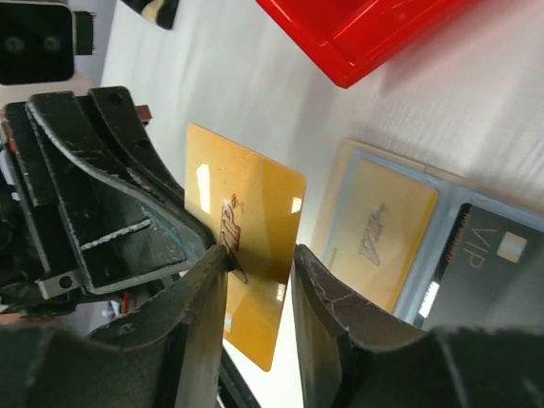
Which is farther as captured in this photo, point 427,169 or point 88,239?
point 427,169

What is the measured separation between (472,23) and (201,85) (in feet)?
0.866

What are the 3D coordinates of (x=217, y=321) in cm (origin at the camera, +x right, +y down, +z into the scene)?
(-1.6, 3.4, 11.7)

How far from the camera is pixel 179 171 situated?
1.419ft

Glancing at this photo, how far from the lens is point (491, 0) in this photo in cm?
19.2

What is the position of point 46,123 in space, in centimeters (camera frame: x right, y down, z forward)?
(-10.4, -3.7, 18.6)

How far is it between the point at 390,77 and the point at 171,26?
0.311 m

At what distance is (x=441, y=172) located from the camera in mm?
208

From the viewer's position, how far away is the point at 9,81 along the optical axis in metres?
0.207

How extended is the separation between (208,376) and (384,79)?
0.195 metres

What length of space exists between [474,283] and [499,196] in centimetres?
4.1

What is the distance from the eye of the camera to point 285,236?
0.132m

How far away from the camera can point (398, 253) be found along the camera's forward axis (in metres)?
0.218

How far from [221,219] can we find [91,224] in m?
0.082

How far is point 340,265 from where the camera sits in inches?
9.83

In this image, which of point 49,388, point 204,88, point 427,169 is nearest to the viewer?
point 49,388

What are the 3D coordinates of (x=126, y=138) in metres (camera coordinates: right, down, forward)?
(-0.071, -0.032, 0.200)

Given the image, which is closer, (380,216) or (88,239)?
(88,239)

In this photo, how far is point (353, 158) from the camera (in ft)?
0.806

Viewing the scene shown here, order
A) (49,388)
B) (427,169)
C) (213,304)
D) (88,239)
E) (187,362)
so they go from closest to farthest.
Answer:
1. (49,388)
2. (187,362)
3. (213,304)
4. (88,239)
5. (427,169)

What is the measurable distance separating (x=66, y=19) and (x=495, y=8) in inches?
8.28

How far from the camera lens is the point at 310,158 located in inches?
11.09

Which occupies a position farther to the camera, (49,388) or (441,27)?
(441,27)
